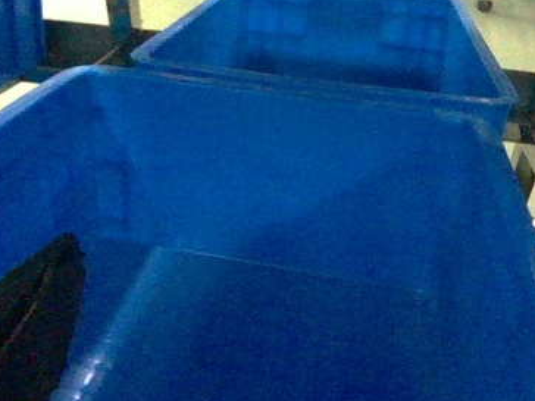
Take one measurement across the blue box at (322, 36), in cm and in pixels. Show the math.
Real size ≈ 34.4 cm
Opposite edges: (190, 11), (500, 70)
Size in the image = √((500 - 190)² + (70 - 11)²) = 316 px
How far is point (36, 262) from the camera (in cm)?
8.8
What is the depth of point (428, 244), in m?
0.465
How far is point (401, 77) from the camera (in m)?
0.880
